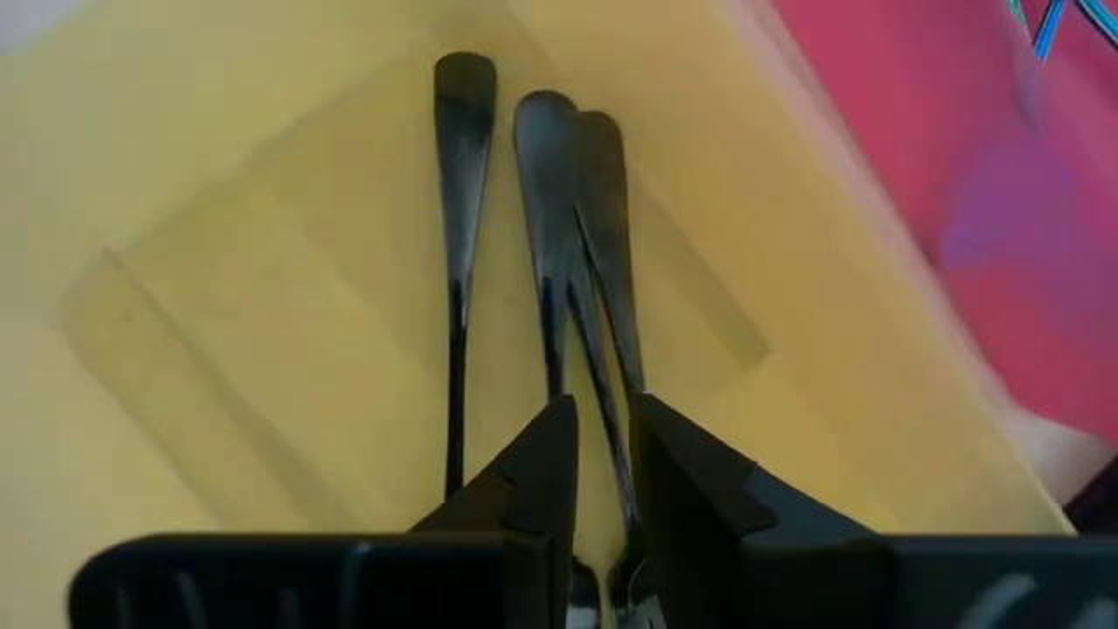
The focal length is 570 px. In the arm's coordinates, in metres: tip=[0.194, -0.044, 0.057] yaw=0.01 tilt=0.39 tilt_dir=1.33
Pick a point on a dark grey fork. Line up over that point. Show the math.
Dark grey fork: pixel (552, 228)
Spot straight below the gripper: (566, 380)
Offset right in the image ≈ -0.005 m
Offset up in the image ≈ 0.047 m
Image right, in the arm's axes = (cos(yaw), sin(yaw)) = (cos(0.01), sin(0.01)) = (1.000, 0.010)
Image up, in the arm's axes = (-sin(yaw), cos(yaw)) = (-0.010, 1.000)
Move = offset right × image right + offset up × image up = -0.005 × (1.000, 0.010) + 0.047 × (-0.010, 1.000) = (-0.005, 0.047) m
Goal = tip + move = (0.194, -0.044) + (-0.005, 0.047) = (0.189, 0.003) m
Length of the move = √((-0.005)² + 0.047²) = 0.047 m
Lined up before the move (within 0.02 m)? 0.047 ≥ 0.02, so no
